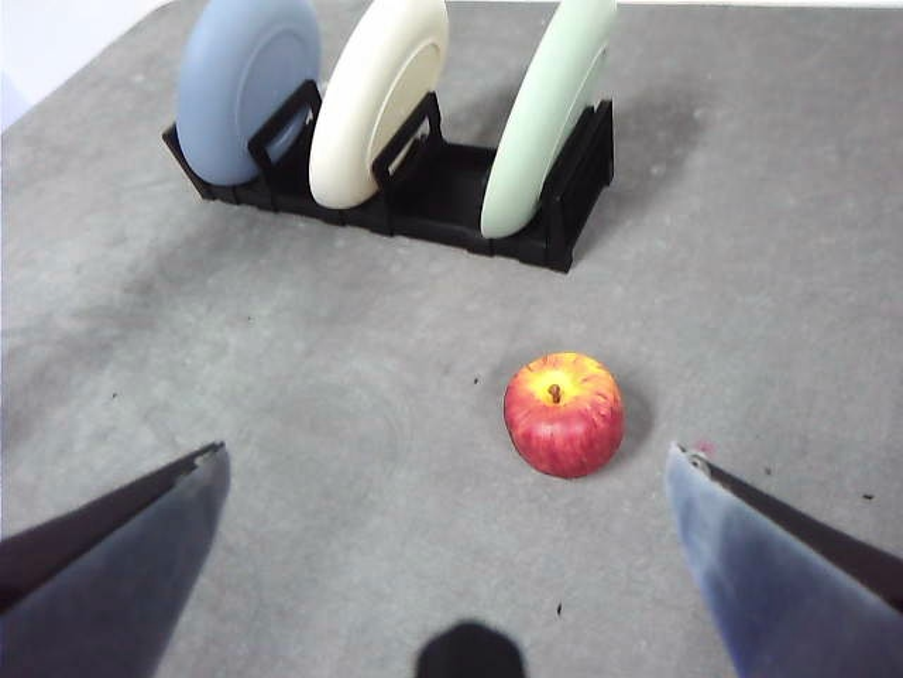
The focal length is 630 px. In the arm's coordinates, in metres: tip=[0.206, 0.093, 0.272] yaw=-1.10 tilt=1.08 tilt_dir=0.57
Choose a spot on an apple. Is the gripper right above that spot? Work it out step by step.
Apple: at (562, 399)
Spot straight below the gripper: below the image
Error right in the image ≈ 0.024 m
Error up in the image ≈ 0.145 m
Image right, in the arm's axes = (cos(yaw), sin(yaw)) = (cos(-1.10), sin(-1.10)) = (0.454, -0.891)
Image up, in the arm's axes = (-sin(yaw), cos(yaw)) = (0.891, 0.454)
Move = error right × image right + error up × image up = 0.024 × (0.454, -0.891) + 0.145 × (0.891, 0.454) = (0.140, 0.044) m
New position = tip + move = (0.206, 0.093) + (0.140, 0.044) = (0.346, 0.137) m
Length of the move = √(0.140² + 0.044²) = 0.147 m
Lined up (within 0.02 m)? 0.147 ≥ 0.02, so no
